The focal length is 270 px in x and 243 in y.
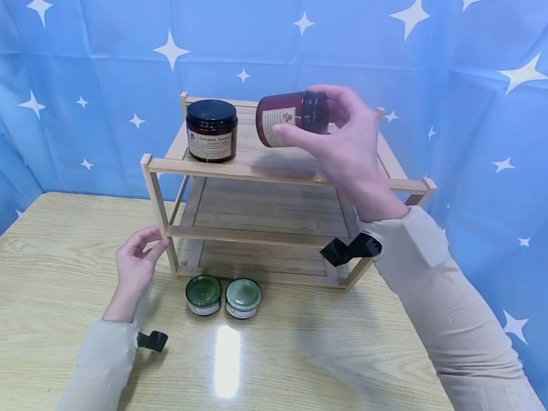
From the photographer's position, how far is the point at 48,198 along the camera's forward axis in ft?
1.993

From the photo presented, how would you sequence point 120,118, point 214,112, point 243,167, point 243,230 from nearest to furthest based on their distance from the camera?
1. point 214,112
2. point 243,167
3. point 243,230
4. point 120,118

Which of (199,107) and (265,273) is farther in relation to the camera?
(265,273)

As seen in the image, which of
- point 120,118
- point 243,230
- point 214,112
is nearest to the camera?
point 214,112

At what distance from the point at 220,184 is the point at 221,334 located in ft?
0.957

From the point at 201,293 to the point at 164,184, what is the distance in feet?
1.028

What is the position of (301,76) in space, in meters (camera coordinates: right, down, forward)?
(0.048, -0.255, 0.487)

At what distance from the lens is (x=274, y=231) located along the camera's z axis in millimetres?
442

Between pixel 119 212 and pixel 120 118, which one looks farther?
pixel 119 212

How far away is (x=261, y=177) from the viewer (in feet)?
1.026

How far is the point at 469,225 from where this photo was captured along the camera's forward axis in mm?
600

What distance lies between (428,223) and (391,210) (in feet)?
0.100

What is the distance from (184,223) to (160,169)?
0.469 ft

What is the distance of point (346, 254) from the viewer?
28.7 cm

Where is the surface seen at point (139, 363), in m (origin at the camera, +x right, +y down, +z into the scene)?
(-0.207, 0.271, 0.396)

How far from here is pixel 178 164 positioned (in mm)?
314

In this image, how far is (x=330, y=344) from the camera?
18.34 inches

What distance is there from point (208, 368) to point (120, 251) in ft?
0.790

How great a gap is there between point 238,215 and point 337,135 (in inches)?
9.74

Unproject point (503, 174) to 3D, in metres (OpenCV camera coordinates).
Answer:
(0.406, -0.062, 0.530)

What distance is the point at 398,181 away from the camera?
1.132ft

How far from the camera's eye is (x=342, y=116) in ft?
0.966
